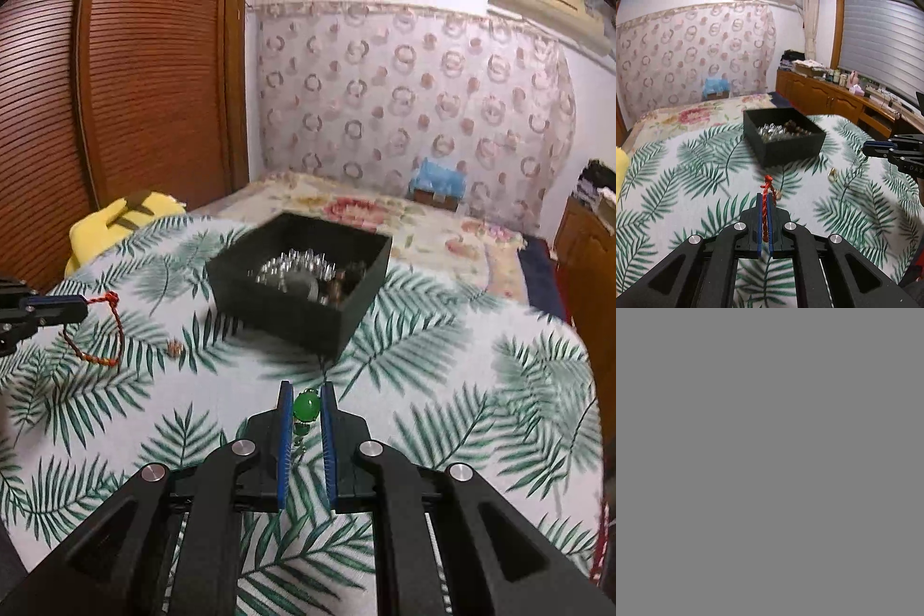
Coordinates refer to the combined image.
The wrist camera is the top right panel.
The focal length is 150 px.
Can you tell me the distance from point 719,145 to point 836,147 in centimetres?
26.9

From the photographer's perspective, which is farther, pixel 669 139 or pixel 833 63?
pixel 833 63

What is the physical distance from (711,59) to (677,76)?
1.671 ft

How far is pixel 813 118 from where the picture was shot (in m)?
0.44

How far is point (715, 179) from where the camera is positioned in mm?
222

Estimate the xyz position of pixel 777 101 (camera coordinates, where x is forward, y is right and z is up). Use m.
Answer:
(1.353, 0.077, 0.507)

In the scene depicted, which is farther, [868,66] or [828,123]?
[868,66]

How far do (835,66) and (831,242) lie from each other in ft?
7.24

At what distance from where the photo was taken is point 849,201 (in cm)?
21.1

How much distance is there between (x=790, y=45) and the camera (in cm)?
188.0

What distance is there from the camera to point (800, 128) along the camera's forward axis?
1.072 feet

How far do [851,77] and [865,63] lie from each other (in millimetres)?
359

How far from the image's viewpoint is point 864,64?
1267 mm

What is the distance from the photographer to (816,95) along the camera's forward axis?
157.5 cm

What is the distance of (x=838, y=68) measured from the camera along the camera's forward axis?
1.64m

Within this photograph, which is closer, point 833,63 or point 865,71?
point 865,71

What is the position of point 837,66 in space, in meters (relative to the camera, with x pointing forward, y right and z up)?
(1.624, 0.953, 1.239)
